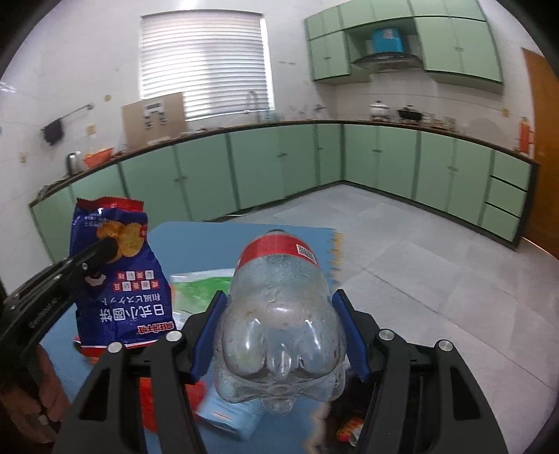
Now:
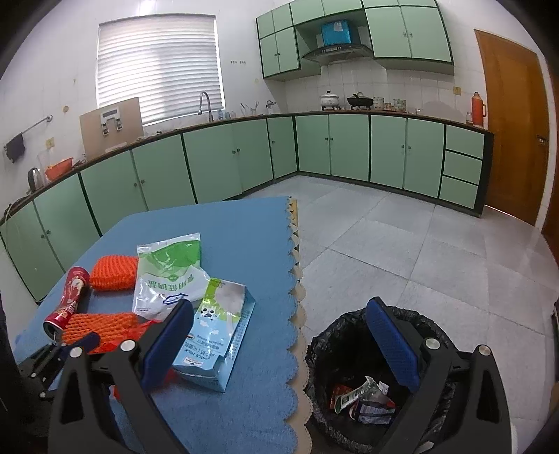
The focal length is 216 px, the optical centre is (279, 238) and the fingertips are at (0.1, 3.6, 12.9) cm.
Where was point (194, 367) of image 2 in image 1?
[223, 423]
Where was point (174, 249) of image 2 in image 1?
[212, 284]
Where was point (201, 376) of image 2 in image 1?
[228, 430]
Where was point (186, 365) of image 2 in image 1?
[216, 421]
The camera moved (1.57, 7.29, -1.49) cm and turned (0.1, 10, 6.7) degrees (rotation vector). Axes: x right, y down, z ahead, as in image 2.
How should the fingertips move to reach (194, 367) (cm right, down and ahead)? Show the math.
Match in image 1: (223, 423)
Lens distortion: too large to triangulate
Depth by eye ≈ 14.3 cm
Right of the camera ≈ -7.0 cm
Down from the camera ≈ 10.6 cm
Offset = (right, down, depth) - fingertips = (-7.0, 10.6, 14.3) - (0.1, 3.6, 12.9) = (-7.1, 7.0, 1.4) cm
Is that point where the fingertips would close? no
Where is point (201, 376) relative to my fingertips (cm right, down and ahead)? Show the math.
Match in image 1: (228, 430)
Lens distortion: too large to triangulate
Depth by eye ≈ 14.3 cm
Right of the camera ≈ -6.5 cm
Down from the camera ≈ 11.5 cm
Offset = (right, down, depth) - fingertips = (-6.5, 11.5, 14.3) - (0.1, 3.6, 12.9) = (-6.6, 7.9, 1.4) cm
Is that point where the fingertips would close? no
